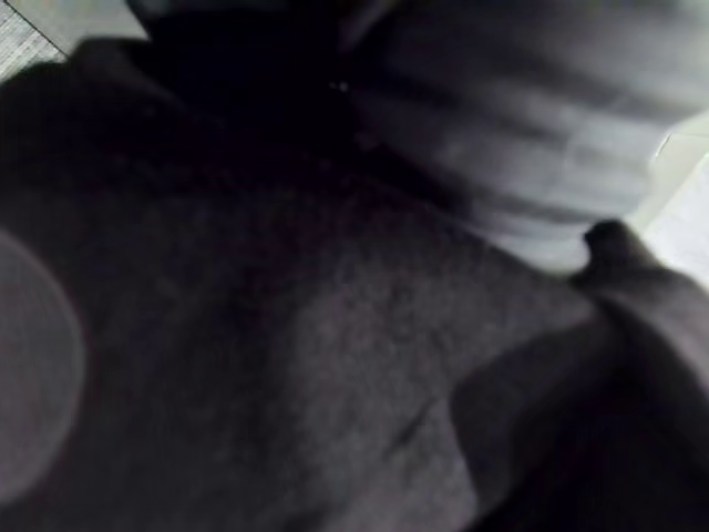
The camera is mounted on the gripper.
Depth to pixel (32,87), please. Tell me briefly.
Relative to the camera, pixel (32,87) sits at a depth of 7.9 cm.
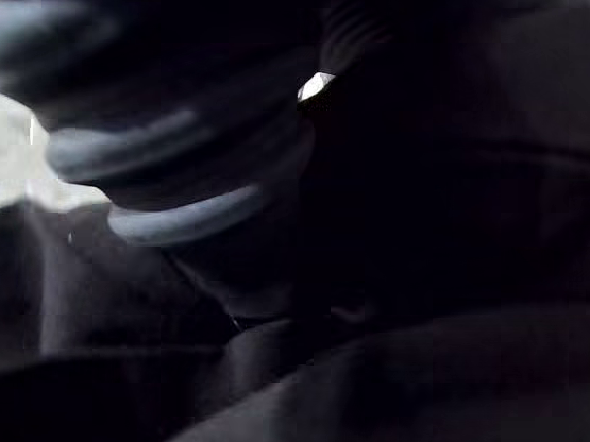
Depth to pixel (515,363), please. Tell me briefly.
Relative to the camera, pixel (515,363) sits at a depth of 4.9 cm.
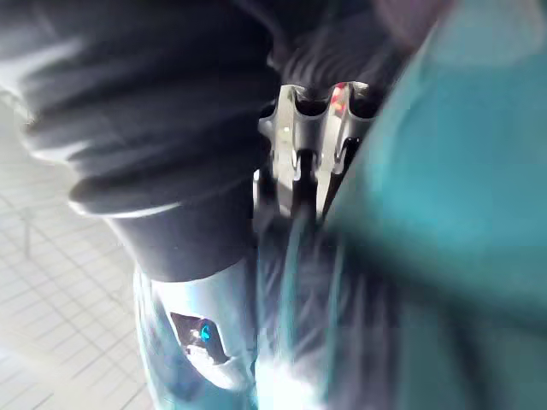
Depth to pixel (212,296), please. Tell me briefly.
Relative to the camera, pixel (212,296) sits at a depth of 10.3 cm.
